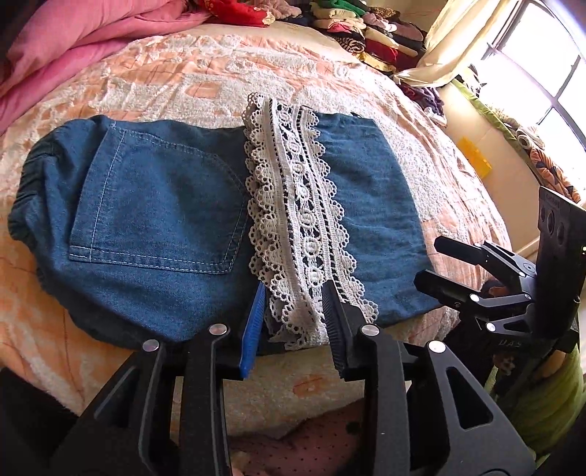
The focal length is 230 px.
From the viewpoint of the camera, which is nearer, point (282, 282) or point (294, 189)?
point (282, 282)

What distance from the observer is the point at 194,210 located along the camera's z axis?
13.9 centimetres

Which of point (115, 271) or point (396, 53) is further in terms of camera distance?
point (396, 53)

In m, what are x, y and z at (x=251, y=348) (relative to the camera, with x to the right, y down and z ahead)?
(-0.015, 0.044, 0.077)

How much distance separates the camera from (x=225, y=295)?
0.409 ft

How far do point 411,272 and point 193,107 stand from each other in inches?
11.28

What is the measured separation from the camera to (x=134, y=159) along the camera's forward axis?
119 millimetres

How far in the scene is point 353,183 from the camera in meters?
0.191

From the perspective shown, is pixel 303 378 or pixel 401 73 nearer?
pixel 303 378

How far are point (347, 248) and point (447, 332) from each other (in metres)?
0.208

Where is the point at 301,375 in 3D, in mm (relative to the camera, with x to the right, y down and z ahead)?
(7, 101, 137)

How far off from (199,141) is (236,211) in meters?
0.072

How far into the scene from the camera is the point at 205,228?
138mm

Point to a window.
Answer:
(542, 73)

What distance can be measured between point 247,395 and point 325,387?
0.198 ft

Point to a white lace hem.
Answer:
(293, 220)

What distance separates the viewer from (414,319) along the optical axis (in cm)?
18.0

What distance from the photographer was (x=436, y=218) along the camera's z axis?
246 millimetres

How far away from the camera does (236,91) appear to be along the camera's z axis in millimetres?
247
